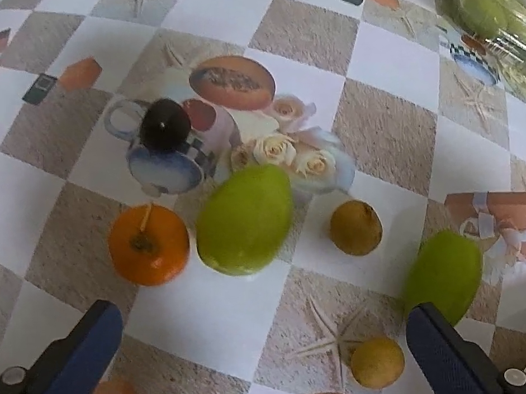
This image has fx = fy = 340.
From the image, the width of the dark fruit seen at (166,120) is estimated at one inch.
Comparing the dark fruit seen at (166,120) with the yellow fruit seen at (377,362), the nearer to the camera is the yellow fruit.
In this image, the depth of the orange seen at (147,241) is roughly five inches.
